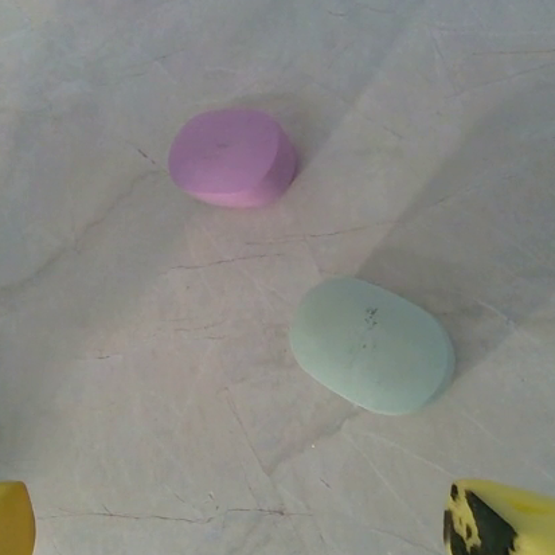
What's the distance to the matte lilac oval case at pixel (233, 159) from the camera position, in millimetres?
229 millimetres
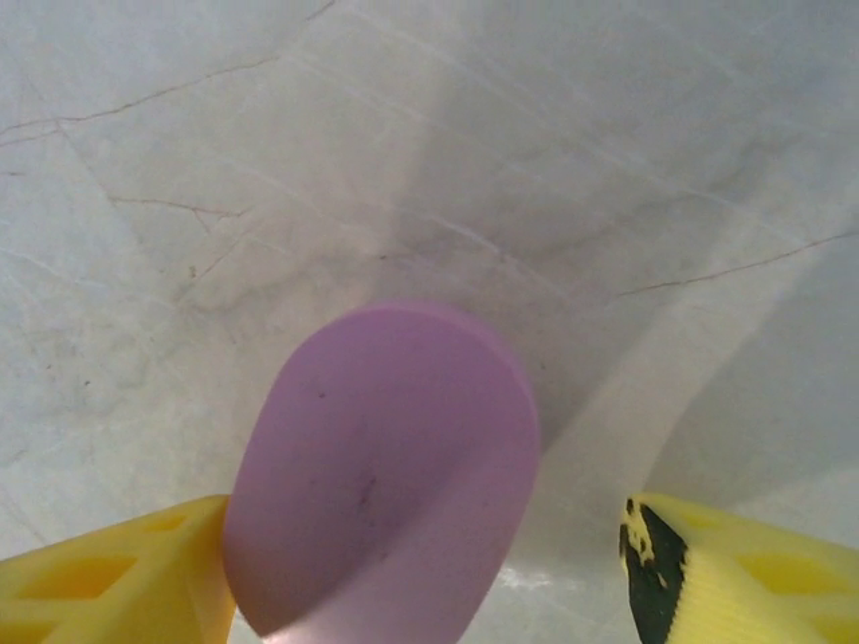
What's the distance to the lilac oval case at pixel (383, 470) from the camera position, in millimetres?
76 millimetres
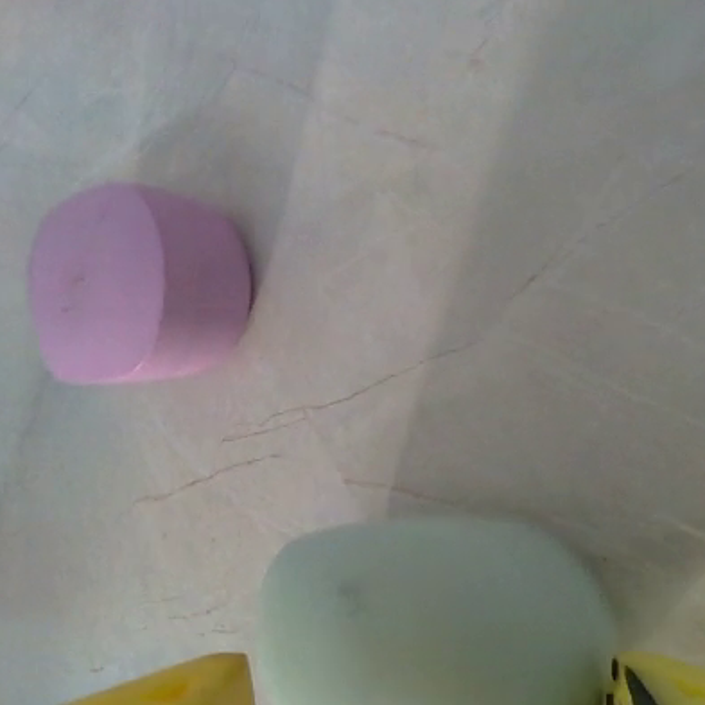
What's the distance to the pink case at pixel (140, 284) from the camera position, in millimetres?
134 millimetres
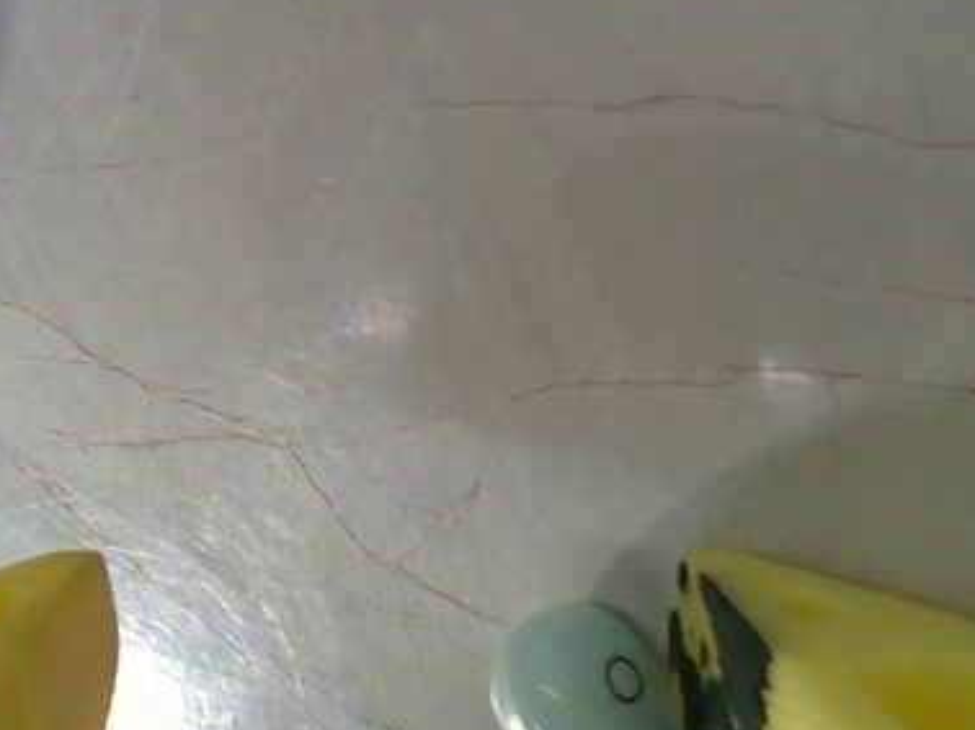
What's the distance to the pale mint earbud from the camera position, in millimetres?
89 millimetres
